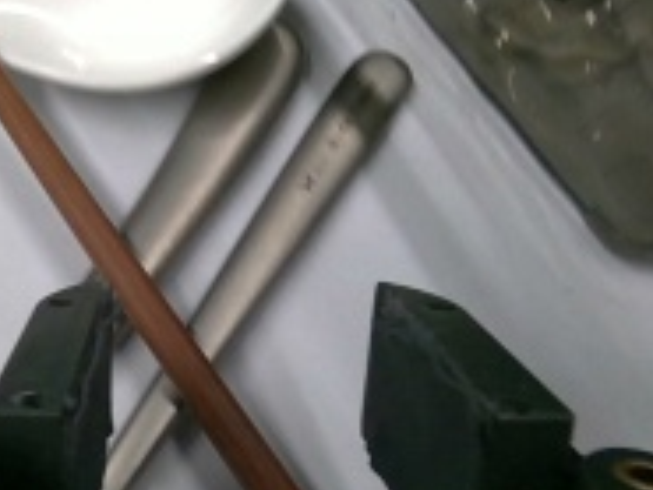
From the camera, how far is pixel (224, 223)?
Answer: 144 millimetres
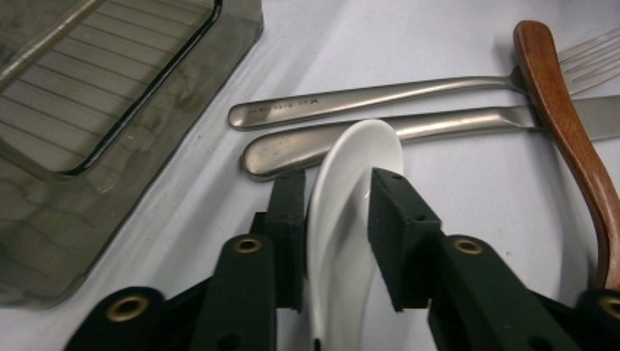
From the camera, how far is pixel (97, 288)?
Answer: 105 millimetres
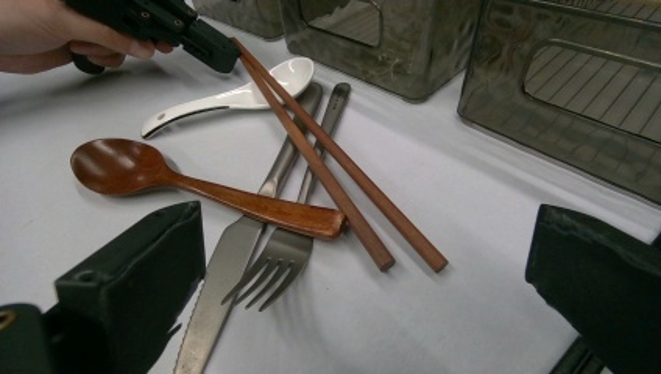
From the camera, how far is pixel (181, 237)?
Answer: 74 millimetres
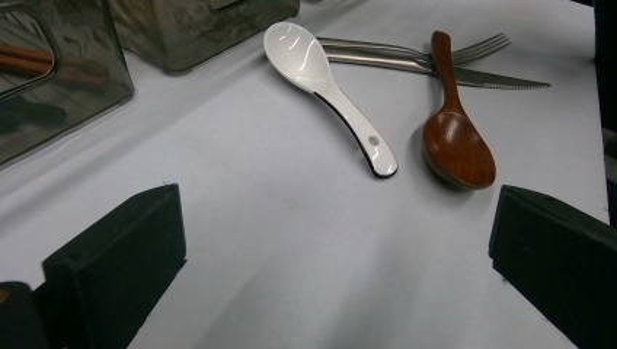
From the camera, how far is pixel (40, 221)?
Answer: 130 millimetres
